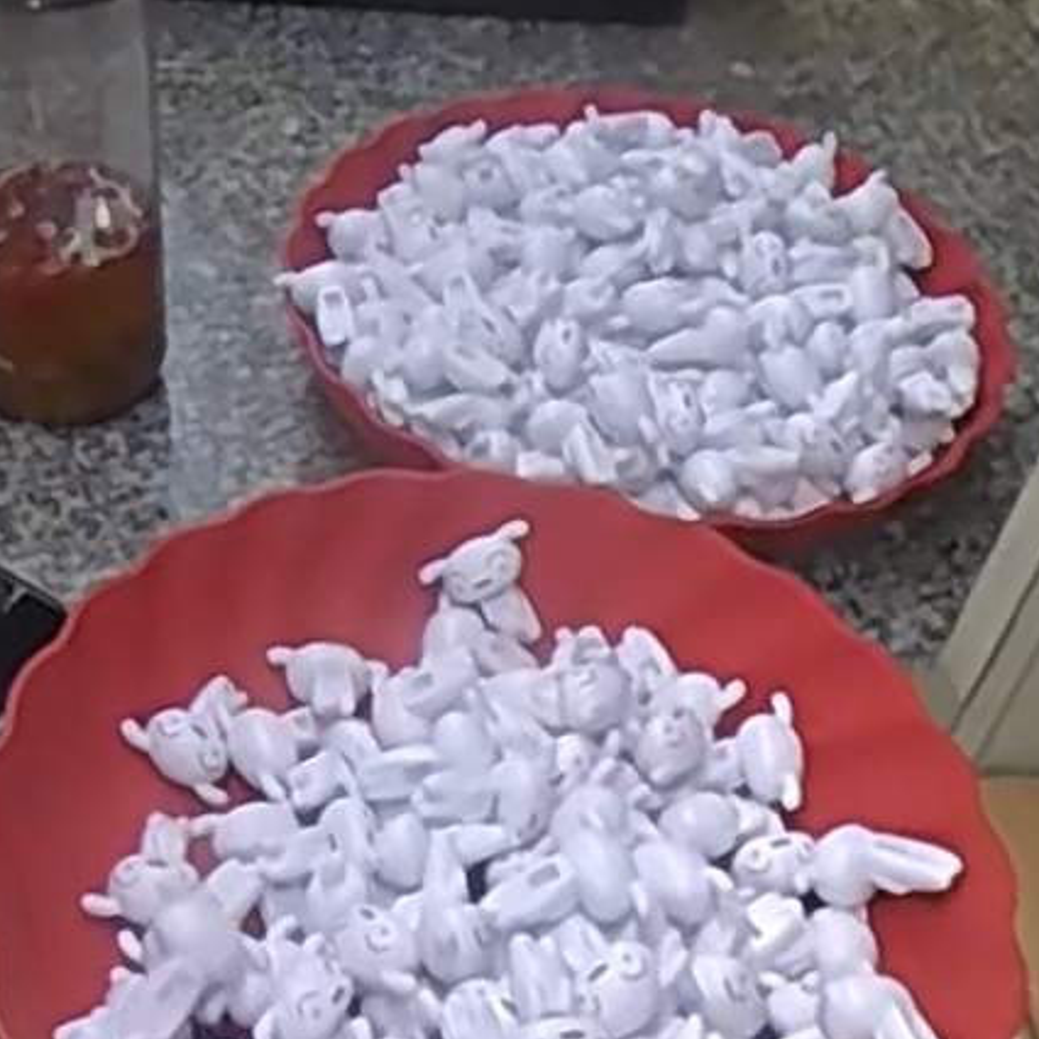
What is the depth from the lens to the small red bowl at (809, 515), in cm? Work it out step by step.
Edge pixels: (290, 214), (1010, 386)
Physical span across the line of sight ≈ 26.2 cm
Span in the image = sqrt((1010 - 290)^2 + (386 - 214)^2) = 740 px
Focal length ≈ 1670 px
Distance from the camera = focal length * physical span / span in the image = 1670 * 26.2 / 740 = 59.1 cm
